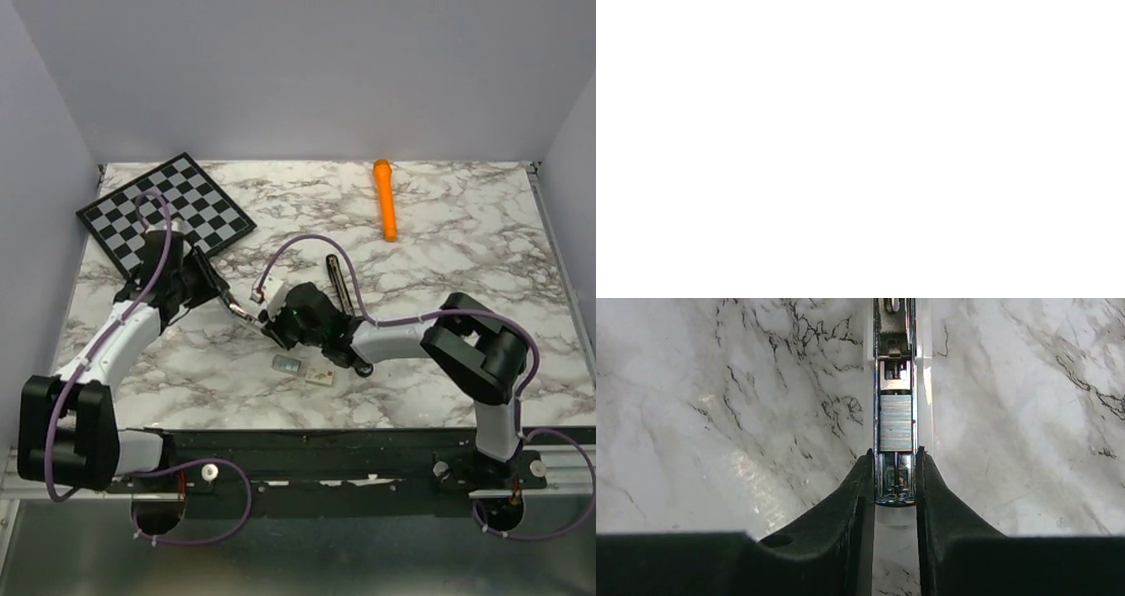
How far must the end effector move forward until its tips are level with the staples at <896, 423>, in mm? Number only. 17
